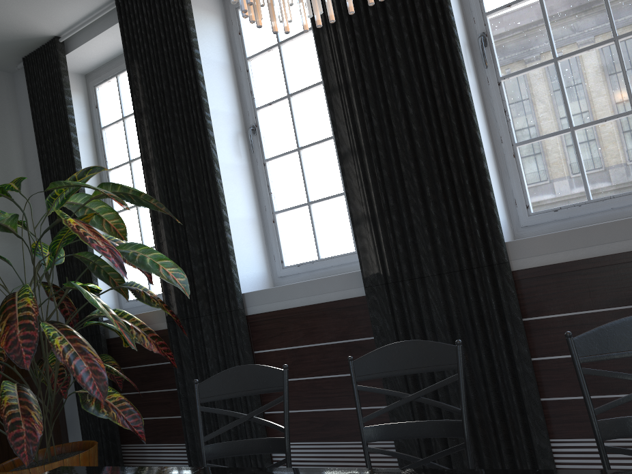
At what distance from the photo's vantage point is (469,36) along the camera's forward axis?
10.2 feet

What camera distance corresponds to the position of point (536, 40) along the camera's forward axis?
9.65ft

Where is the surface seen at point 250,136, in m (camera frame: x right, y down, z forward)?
(-0.42, -0.64, 3.84)

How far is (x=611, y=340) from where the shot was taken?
158cm

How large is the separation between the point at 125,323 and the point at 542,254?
227 centimetres

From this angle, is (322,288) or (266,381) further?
(322,288)

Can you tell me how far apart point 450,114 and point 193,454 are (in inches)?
98.6

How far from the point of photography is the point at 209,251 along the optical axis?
359cm

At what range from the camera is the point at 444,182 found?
9.23 feet

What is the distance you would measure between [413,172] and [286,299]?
1048 millimetres

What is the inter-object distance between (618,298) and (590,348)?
40.1 inches

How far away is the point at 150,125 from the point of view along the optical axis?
3.84 metres

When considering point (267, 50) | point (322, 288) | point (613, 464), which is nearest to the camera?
point (613, 464)

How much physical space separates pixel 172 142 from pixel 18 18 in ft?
4.79

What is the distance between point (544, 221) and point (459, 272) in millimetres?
528

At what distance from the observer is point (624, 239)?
245 cm

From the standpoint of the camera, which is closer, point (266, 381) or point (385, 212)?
point (266, 381)

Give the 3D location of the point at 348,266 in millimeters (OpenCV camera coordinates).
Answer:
(190, 171, 3555)

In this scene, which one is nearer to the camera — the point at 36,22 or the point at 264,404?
the point at 264,404

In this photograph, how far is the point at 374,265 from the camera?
302 centimetres

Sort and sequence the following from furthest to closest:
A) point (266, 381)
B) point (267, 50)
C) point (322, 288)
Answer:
point (267, 50), point (322, 288), point (266, 381)

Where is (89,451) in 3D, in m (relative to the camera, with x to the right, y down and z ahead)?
(-1.25, 1.18, 3.35)

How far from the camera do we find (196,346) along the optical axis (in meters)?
3.68
